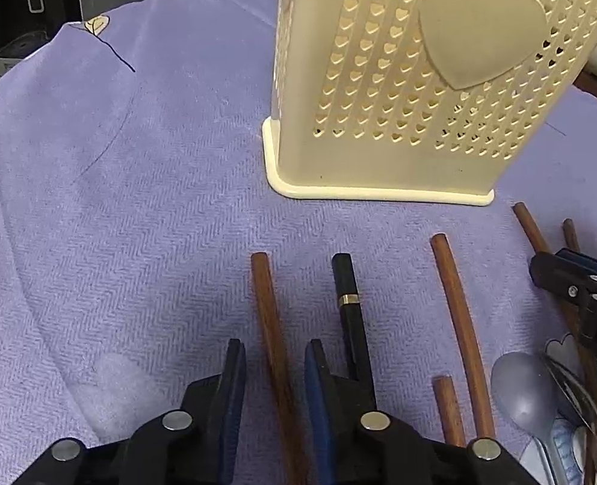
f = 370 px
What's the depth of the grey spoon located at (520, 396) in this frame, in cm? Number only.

13.1

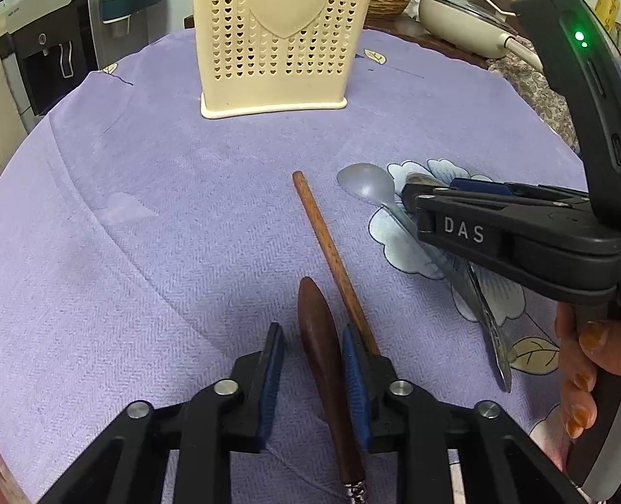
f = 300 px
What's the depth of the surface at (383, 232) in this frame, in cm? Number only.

16.9

